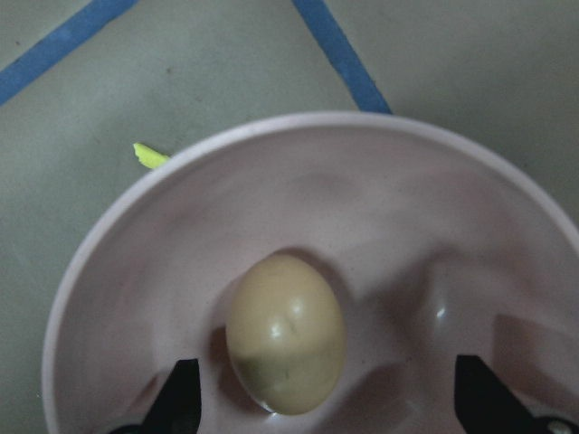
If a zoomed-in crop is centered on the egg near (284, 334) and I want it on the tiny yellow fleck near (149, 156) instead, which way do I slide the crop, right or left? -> left
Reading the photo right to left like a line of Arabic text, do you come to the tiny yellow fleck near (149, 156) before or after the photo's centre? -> after
